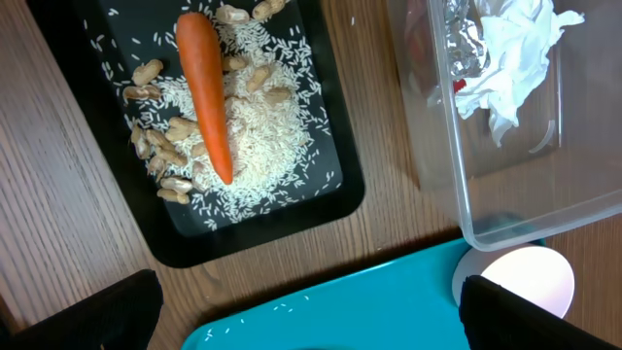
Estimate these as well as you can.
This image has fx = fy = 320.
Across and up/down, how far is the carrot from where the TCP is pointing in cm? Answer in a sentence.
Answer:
It needs 8 cm left and 6 cm up.
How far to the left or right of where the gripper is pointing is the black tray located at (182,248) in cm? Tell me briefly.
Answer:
Maybe 12 cm left.
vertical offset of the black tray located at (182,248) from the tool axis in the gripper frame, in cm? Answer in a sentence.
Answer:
Move 11 cm down.
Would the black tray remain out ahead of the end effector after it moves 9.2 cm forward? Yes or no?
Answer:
yes
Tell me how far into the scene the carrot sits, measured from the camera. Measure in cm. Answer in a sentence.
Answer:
It's about 23 cm away.
